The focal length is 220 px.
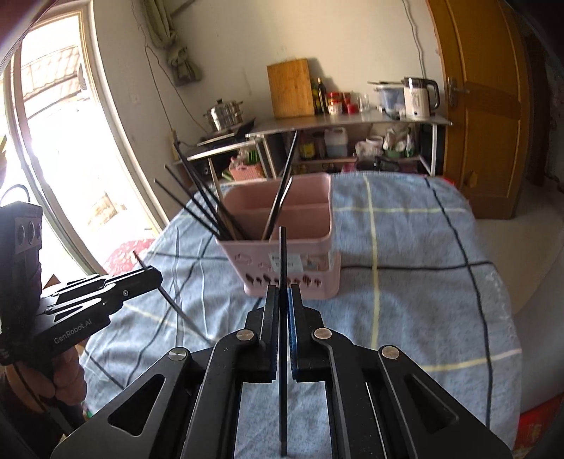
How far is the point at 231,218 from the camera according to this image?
11.44 inches

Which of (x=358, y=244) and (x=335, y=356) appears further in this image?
(x=358, y=244)

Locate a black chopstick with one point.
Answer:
(282, 254)

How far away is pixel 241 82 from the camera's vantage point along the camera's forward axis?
53.93 inches

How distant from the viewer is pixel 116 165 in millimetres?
1188

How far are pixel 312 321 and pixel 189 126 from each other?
188.2 centimetres

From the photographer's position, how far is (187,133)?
59.68 inches

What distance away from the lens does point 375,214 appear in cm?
40.1

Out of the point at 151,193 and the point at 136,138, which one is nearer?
the point at 136,138

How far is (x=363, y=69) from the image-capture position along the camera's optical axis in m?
1.078

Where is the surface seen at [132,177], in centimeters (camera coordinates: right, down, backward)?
(-102.9, -41.7, -120.7)

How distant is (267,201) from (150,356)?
31.5 centimetres

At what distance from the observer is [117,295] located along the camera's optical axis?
125mm

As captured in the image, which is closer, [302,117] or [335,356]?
[335,356]

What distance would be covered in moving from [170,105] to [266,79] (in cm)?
76.2

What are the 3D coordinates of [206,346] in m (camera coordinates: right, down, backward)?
(-0.107, 0.157, -0.272)

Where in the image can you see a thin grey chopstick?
(171, 300)

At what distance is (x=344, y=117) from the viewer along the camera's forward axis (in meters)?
1.115

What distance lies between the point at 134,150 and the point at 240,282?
1.358 metres
